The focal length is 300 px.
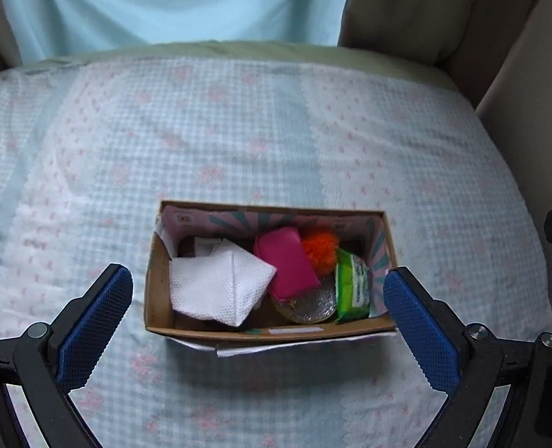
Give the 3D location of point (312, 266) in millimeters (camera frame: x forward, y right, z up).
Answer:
(393, 48, -57)

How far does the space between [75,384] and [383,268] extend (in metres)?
0.39

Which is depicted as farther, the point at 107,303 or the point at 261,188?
the point at 261,188

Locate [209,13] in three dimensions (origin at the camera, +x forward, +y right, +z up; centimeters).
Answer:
(77.1, -21.0, 67.3)

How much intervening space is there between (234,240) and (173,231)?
3.70 inches

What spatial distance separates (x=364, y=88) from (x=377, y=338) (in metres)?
0.56

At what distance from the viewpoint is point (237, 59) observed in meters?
0.64

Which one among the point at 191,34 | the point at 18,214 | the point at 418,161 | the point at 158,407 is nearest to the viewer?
the point at 158,407

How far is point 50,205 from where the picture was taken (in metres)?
0.44

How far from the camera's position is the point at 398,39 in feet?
2.29

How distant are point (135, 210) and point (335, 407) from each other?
17.29 inches

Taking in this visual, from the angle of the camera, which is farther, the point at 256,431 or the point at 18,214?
the point at 18,214

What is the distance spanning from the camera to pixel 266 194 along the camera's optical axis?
504 mm

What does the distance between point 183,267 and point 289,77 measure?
0.49 meters

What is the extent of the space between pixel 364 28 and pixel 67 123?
0.82 m

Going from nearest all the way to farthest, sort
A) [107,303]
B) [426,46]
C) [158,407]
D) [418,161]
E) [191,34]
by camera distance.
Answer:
[107,303], [158,407], [418,161], [426,46], [191,34]

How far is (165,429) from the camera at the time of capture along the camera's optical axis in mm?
323

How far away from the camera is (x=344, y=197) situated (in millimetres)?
520

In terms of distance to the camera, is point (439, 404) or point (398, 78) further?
point (398, 78)

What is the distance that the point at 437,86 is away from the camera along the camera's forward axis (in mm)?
716

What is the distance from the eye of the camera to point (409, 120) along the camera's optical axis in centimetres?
62.5

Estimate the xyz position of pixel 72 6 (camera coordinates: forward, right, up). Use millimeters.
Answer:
(626, -686, 710)

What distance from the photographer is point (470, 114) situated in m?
0.68
